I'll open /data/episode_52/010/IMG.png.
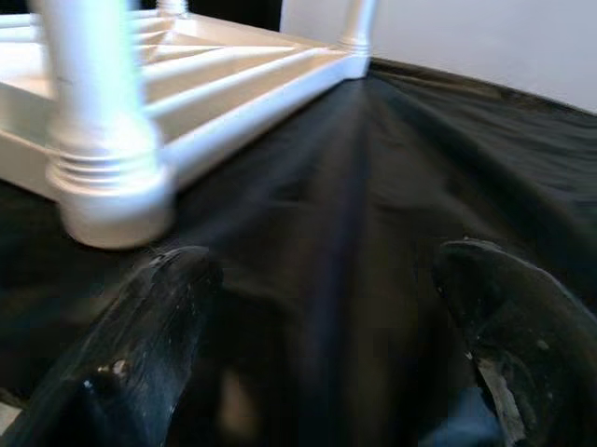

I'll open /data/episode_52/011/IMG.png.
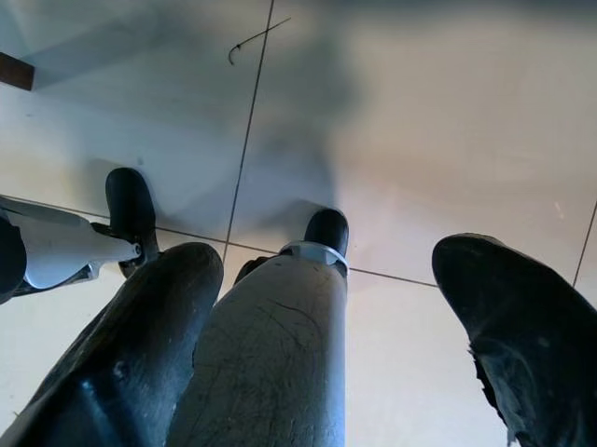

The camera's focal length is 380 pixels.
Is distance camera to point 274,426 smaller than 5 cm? nope
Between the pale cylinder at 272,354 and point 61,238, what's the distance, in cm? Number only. 38.3
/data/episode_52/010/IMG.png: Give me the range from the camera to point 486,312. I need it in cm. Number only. 7.7
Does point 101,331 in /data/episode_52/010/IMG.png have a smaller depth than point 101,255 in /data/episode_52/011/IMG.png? yep
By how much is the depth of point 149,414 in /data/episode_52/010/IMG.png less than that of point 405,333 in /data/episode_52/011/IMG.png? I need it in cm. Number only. 57.6
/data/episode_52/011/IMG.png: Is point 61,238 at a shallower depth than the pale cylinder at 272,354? nope
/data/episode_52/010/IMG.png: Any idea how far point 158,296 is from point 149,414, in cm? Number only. 2.1
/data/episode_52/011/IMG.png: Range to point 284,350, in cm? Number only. 12.6
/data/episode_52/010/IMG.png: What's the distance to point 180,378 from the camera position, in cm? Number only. 7.7
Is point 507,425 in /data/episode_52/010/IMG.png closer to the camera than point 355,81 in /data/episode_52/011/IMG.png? yep
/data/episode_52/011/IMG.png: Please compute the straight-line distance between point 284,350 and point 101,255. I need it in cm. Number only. 44.8
